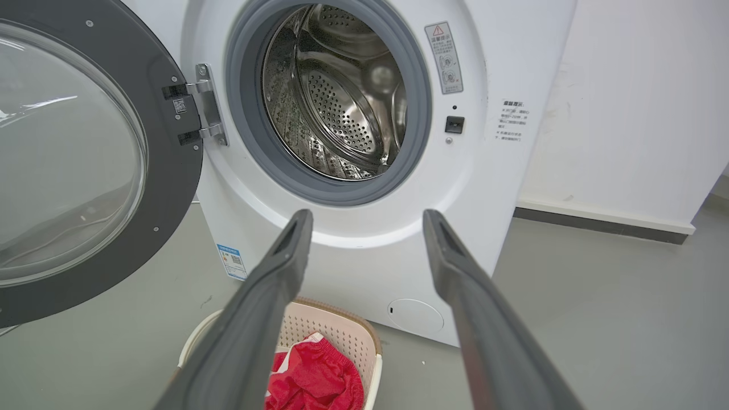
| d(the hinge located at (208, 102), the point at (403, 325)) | 570 mm |
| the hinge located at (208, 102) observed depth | 482 mm |
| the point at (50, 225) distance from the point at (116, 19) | 285 mm |
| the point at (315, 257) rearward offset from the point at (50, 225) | 211 mm |
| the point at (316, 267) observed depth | 592 mm |
